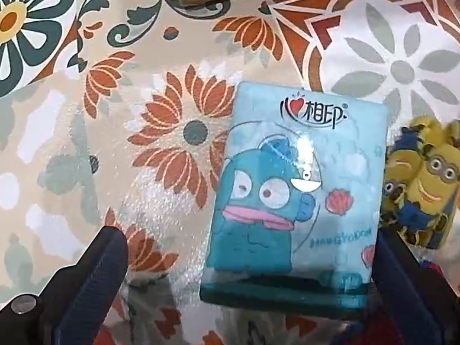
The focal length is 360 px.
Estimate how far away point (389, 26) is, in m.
0.155
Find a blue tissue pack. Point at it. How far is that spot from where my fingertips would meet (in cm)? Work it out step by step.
Where the fingertips would meet: at (246, 230), depth ≈ 13.1 cm
Blue tissue pack: at (292, 234), depth ≈ 10.3 cm
Forward = object depth - fingertip depth = 10.3 - 13.1 = -2.8 cm
Right of the fingertips ≈ 1.3 cm
Down from the fingertips ≈ -0.6 cm
Distance = sqrt(forward^2 + right^2 + down^2) = sqrt((-2.8)^2 + 1.3^2 + (-0.6)^2) = 3.1 cm
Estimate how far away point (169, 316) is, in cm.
12.2
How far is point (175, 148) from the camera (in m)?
0.142
